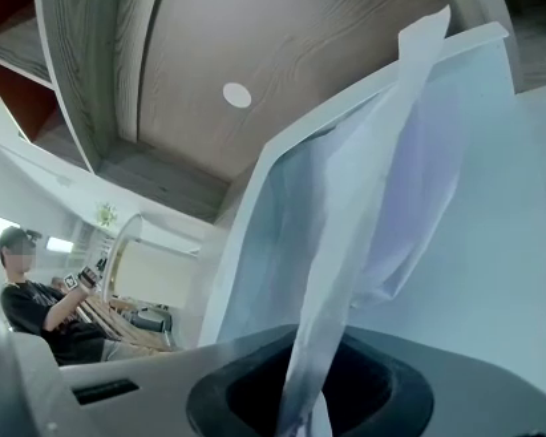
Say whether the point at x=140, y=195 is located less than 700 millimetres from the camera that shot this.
yes

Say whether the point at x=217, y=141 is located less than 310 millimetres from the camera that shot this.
no

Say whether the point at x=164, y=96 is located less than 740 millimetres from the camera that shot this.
yes

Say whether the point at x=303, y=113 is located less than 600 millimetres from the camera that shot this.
yes

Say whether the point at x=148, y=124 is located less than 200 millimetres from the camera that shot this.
no

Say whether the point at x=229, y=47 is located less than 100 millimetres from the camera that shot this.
no

